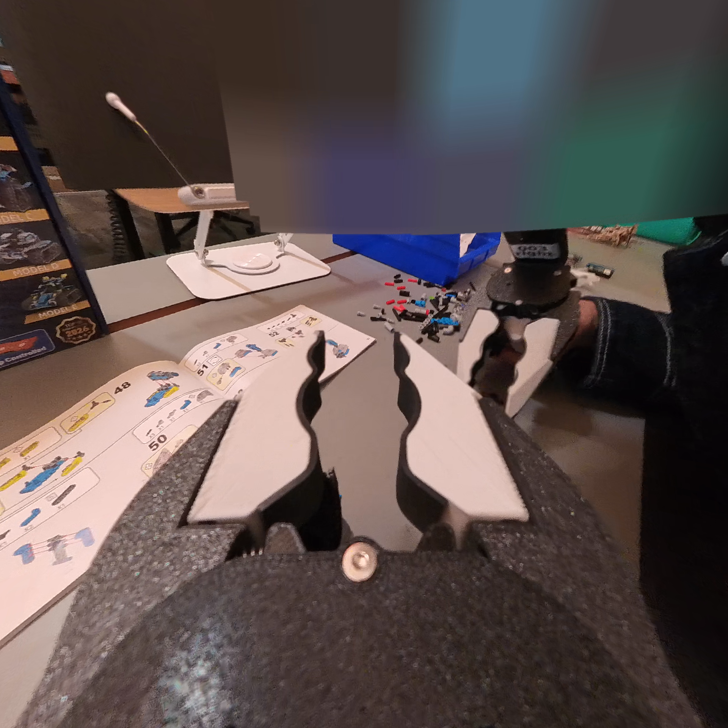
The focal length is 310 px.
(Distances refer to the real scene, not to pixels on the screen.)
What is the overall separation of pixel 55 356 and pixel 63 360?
0.47 inches

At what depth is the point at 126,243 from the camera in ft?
5.00

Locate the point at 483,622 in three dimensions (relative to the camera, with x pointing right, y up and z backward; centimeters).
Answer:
(1.7, -3.8, -4.5)

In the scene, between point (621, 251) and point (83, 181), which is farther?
point (621, 251)

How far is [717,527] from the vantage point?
0.22 meters

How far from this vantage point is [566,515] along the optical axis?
63 millimetres

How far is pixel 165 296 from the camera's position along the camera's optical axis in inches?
16.02

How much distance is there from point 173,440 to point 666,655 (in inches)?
12.82

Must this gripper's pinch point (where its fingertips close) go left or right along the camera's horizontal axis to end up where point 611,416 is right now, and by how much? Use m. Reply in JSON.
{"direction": "right", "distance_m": 0.269}

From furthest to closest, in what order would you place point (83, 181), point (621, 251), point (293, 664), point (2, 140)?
1. point (621, 251)
2. point (83, 181)
3. point (2, 140)
4. point (293, 664)

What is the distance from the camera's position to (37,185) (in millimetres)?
232

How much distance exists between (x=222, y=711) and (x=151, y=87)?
436 mm

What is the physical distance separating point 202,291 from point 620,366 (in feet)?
1.70

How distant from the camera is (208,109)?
0.32 m

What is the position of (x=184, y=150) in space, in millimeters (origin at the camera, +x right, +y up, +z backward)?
(-185, 220, -315)

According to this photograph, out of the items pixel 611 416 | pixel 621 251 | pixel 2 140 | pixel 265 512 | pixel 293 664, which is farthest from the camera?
pixel 621 251

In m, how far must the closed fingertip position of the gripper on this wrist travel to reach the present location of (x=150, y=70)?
0.35

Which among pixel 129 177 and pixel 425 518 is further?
pixel 129 177

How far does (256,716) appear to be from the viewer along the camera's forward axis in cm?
3.7

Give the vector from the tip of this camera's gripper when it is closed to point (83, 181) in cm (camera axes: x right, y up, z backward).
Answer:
(-25.3, 15.1, -12.3)

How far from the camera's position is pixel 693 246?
0.25m

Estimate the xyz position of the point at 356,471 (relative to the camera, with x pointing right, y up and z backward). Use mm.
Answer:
(-6, -86, -245)

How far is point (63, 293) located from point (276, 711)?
1.233ft

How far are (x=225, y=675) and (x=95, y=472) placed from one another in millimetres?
242

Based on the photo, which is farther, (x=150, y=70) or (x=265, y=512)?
(x=150, y=70)

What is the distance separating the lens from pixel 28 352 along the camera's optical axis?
284 millimetres

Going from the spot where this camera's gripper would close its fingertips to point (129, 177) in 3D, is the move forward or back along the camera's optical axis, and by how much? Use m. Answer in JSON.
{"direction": "forward", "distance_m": 0.141}
